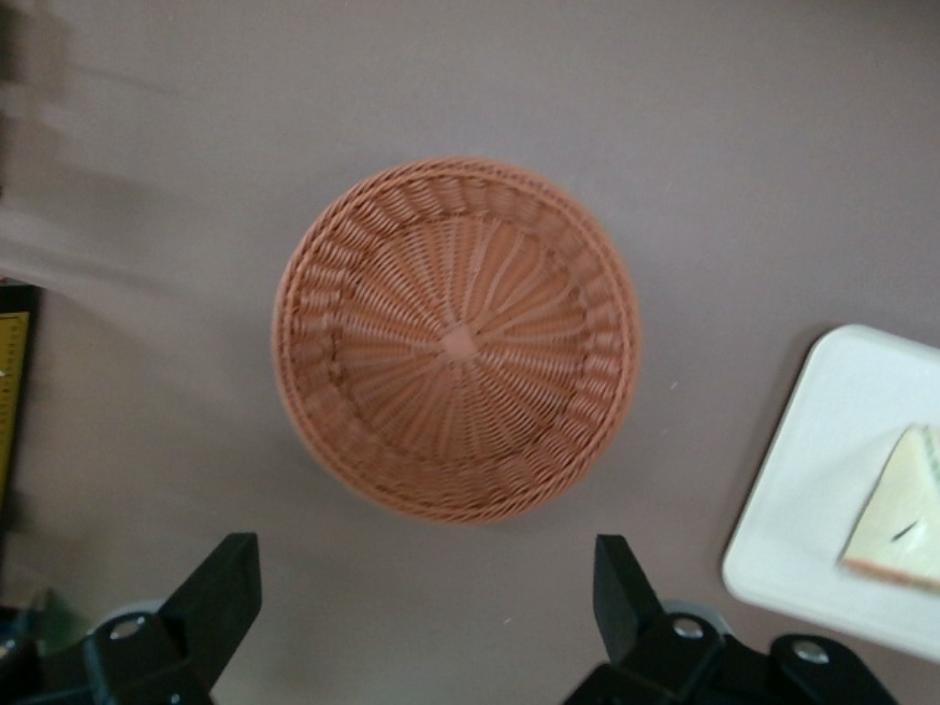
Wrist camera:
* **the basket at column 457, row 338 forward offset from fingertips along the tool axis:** 336 mm
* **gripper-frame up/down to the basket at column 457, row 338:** 16 mm up
